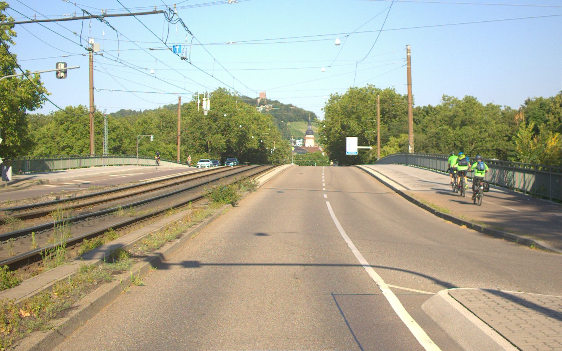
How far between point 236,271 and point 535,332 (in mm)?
6867

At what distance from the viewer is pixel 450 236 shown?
71.0ft

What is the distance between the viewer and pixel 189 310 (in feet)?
35.0

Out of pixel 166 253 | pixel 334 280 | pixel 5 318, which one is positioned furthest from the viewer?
pixel 166 253

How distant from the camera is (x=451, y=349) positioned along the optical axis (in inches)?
338

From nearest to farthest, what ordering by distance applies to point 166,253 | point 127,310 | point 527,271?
point 127,310 < point 527,271 < point 166,253

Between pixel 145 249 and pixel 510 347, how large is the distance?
933 centimetres

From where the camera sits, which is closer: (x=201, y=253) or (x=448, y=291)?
(x=448, y=291)

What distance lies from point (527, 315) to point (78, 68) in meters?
41.1

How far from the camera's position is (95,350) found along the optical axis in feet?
27.5

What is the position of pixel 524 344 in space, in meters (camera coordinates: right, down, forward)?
(1.94, 1.36, 7.94)

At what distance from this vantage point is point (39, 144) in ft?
227

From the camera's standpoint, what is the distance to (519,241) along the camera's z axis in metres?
19.8

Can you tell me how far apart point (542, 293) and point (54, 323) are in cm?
636

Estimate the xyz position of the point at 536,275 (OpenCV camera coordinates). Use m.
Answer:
(3.64, 1.46, 14.18)

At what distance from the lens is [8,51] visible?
6595 cm

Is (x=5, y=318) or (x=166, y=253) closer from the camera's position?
(x=5, y=318)

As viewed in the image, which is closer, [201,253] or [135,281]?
[135,281]

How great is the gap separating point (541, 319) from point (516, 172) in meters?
34.8

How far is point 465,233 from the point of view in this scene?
74.6 ft

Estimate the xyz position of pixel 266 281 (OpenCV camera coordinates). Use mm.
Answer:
(-165, 1446, 13309)

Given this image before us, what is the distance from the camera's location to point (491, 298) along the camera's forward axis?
10.7m

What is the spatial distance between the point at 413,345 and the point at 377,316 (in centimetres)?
166
